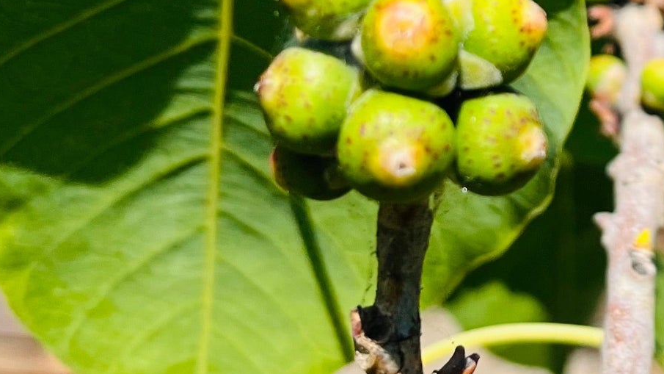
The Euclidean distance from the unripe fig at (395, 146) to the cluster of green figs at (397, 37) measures 1.2 centimeters.
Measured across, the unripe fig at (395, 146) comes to 1.3 centimeters.
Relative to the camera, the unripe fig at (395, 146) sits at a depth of 17.0 centimeters.
